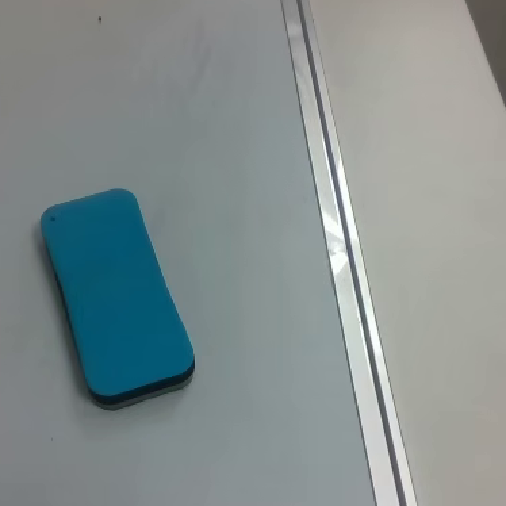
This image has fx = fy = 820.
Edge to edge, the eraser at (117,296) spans 5 centimeters.
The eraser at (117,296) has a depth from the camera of 43 centimeters.
